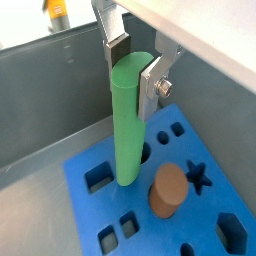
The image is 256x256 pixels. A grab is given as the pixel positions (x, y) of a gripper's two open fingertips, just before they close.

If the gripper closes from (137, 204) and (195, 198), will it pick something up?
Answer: Yes

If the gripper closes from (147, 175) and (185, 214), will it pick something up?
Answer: Yes

